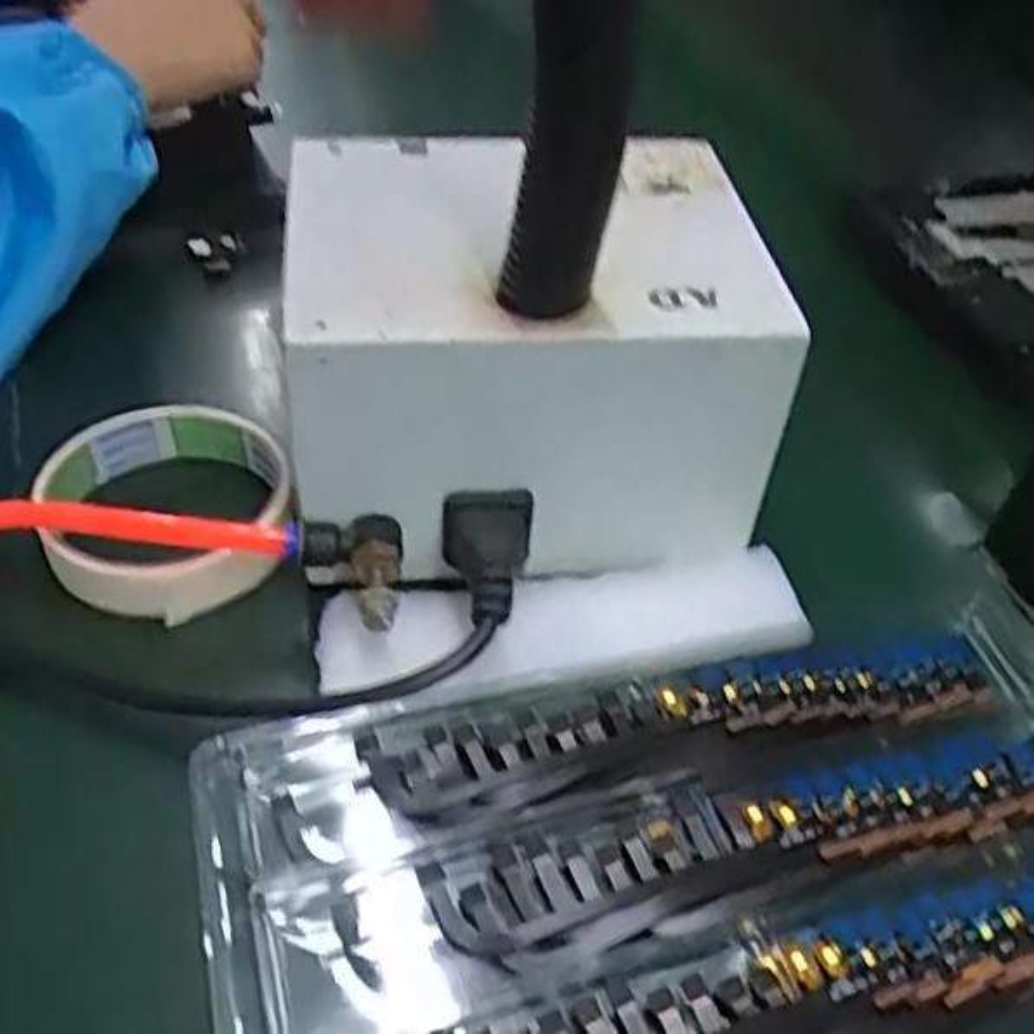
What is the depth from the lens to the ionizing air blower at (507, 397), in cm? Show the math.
Opposite edges: (282, 341), (811, 341)
Physical size across the view ~ 17.7 cm
Size in pixels = 811 - 282 = 529 px
Focal length ~ 1060 px
Depth = focal length * physical size / size in pixels = 1060 * 17.7 / 529 = 35.5 cm
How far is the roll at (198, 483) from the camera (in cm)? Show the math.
Opposite edges: (30, 496), (292, 496)
Physical size across the view ~ 9.1 cm
Size in pixels = 292 - 30 = 262 px
Depth = focal length * physical size / size in pixels = 1060 * 9.1 / 262 = 36.8 cm
